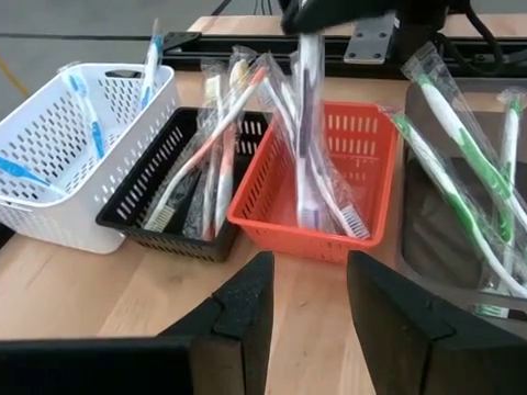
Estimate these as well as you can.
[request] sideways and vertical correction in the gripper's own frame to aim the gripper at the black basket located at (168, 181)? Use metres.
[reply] left 0.109 metres; down 0.040 metres
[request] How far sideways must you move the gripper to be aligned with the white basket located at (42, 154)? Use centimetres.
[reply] left 26.1 centimetres
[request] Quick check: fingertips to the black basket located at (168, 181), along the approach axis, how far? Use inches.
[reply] ~8.6 inches
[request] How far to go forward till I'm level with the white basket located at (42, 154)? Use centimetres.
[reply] ~27.5 centimetres
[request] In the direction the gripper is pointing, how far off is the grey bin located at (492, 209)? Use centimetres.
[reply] ~14.0 centimetres
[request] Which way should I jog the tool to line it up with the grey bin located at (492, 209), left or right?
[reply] right
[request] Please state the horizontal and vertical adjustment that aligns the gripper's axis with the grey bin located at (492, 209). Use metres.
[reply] right 0.145 metres; down 0.037 metres
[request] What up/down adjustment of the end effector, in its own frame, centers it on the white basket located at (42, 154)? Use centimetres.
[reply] down 2.6 centimetres
